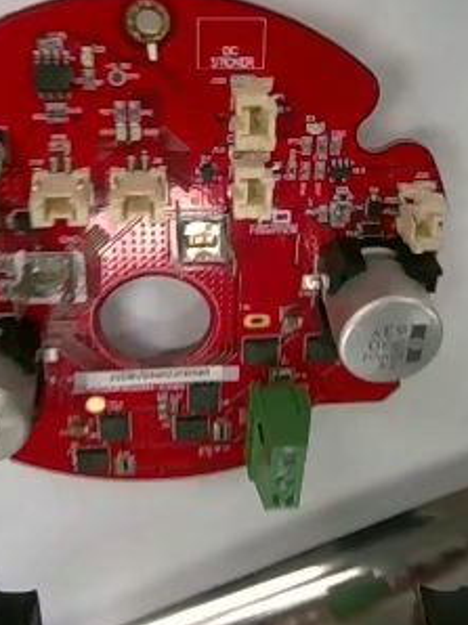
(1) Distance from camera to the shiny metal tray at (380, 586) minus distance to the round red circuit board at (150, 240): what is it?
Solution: Depth difference is 0.039 metres.
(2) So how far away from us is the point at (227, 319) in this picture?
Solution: 0.140 metres or so.
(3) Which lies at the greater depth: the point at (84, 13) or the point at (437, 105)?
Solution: The point at (437, 105) is the farther one.
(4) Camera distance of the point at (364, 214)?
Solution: 0.130 metres or so.
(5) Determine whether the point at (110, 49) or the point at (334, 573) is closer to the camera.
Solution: It's the point at (110, 49).
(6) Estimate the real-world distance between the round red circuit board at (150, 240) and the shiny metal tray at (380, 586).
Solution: Somewhere around 0.086 metres.
